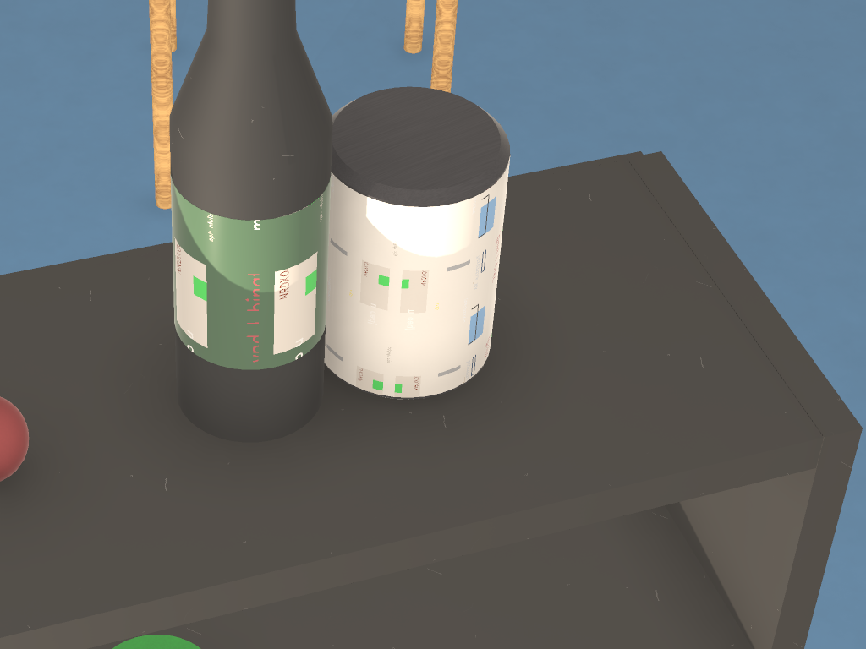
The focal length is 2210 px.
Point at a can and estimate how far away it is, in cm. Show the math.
Position in the image: (413, 241)
Edge pixels: (412, 398), (422, 87)
Span in the image = √((422 - 412)² + (398 - 87)²) = 311 px
Actual span ≈ 12.6 cm
Distance from the camera = focal length × actual span / span in the image = 2210 × 12.6 / 311 = 89.5 cm
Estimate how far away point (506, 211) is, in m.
1.003
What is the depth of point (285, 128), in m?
0.791
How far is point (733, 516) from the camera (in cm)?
100.5
